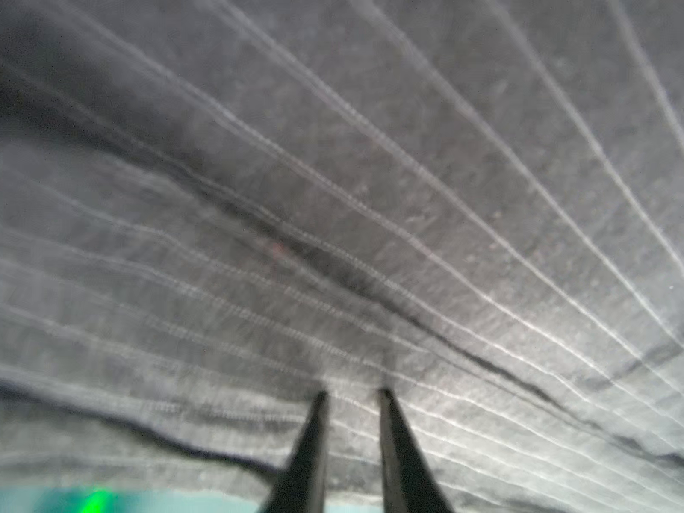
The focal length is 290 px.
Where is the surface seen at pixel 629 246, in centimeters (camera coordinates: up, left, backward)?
(0.3, -7.6, -7.2)

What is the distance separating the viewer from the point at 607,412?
120mm

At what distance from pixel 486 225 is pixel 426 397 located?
61 millimetres

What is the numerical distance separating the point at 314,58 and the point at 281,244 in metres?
0.03

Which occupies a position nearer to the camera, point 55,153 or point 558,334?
point 55,153

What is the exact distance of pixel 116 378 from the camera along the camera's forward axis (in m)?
0.07

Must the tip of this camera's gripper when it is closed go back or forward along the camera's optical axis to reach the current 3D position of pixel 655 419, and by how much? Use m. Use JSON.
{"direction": "forward", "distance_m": 0.033}

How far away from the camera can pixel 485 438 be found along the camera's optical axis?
4.56 inches

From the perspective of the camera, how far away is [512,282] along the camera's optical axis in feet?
0.24

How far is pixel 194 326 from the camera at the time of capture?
6.9 cm

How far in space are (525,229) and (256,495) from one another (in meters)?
0.12

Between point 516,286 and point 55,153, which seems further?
point 516,286

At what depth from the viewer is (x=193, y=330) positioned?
7.0 centimetres

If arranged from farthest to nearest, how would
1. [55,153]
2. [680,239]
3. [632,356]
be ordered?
[632,356] → [680,239] → [55,153]

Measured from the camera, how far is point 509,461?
0.421ft

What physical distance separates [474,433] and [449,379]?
0.127 feet

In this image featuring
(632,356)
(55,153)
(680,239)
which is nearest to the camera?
(55,153)

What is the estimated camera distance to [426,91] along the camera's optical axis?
0.05m

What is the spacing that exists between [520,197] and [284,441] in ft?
0.32

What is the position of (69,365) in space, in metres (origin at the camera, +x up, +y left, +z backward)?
(-0.023, 0.062, -0.069)

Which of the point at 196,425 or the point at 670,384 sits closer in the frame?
the point at 196,425

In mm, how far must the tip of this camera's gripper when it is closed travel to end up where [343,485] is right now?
46

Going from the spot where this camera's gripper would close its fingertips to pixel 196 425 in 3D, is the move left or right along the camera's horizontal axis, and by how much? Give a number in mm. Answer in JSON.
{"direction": "left", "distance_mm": 45}

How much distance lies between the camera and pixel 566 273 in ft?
0.25

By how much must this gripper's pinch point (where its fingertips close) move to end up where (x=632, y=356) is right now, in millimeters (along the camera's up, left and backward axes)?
(15, -103, -5)

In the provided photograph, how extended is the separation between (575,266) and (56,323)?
0.411 ft

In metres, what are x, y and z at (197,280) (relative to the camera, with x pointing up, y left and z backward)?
(-0.005, 0.031, -0.063)
